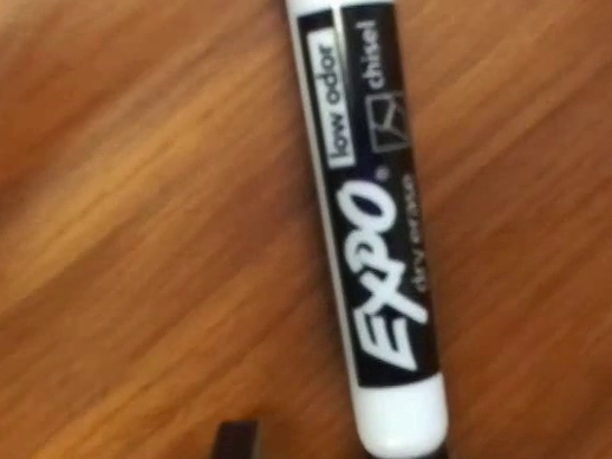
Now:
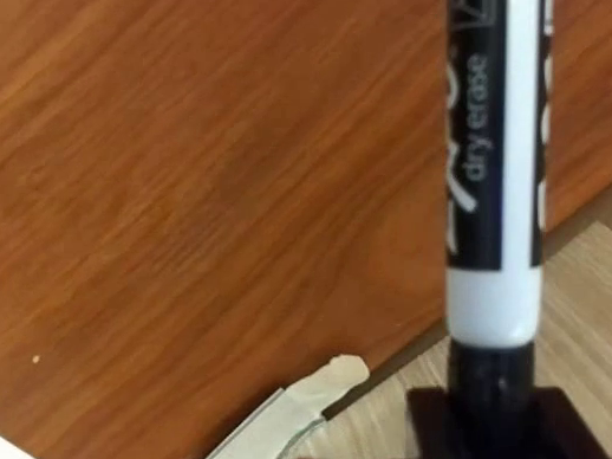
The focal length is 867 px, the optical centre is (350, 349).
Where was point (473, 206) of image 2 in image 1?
moved
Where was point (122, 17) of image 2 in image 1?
[295, 289]
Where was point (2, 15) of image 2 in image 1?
[117, 291]
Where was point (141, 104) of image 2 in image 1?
[314, 420]
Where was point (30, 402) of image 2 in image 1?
out of view
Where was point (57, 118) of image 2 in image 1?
[184, 443]
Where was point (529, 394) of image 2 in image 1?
on the gripper
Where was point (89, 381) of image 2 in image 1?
out of view
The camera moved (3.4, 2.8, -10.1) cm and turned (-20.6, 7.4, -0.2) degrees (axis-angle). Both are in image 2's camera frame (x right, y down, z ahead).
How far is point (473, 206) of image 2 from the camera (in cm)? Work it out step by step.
In image 1: it moved, so can't triangulate
Estimated depth ≈ 14.3 cm
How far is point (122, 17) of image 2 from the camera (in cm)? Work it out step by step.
In image 1: (295, 289)
Lens distortion: small
Corrected for the turn = (295, 289) rotated by (20.6, -7.4, 0.2) degrees = (169, -52)
Parallax in y = -52 − 17 = -69 px
Pixels from centre = -52 − 349 = -401 px
Depth = (focal length × move down − pixels from centre × move ahead) / parallax = (867 × 2.8 − (-401) × (-10.1)) / (-69) = (2427.6 − 4050.1) / (-69) = -1622.5 / (-69) = 23.5 cm
